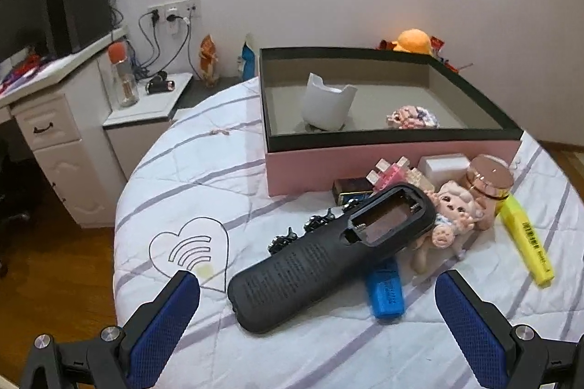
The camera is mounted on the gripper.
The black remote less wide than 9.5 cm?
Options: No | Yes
Yes
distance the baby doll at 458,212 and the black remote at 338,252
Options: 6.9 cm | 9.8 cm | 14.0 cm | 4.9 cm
9.8 cm
